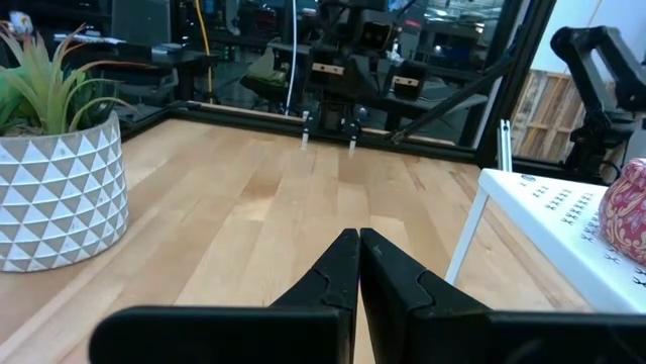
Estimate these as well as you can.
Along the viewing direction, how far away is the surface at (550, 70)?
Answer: That's 3.125 m.
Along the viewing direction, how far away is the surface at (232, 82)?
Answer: That's 3.286 m.
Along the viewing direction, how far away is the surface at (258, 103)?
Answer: That's 3.140 m.
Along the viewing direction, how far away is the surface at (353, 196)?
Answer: That's 0.526 m.
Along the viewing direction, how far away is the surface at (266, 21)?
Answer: That's 3.106 m.
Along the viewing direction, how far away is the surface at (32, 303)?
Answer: That's 0.263 m.
